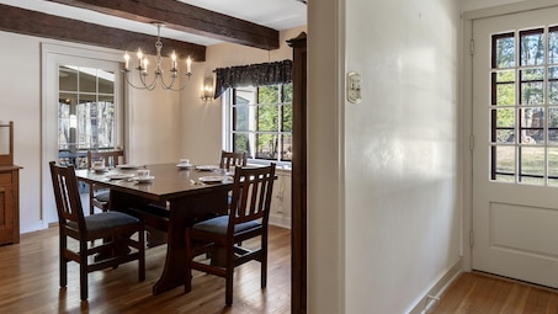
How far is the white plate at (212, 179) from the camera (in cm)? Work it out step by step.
Edge pixels: (198, 179), (223, 179)
Actual size ≈ 21.2 cm
Apparent size = 223 - 198 = 25 px
Focal length ≈ 380 px
Depth = focal length · actual size / apparent size = 380 · 21.2 / 25 = 322.2 cm
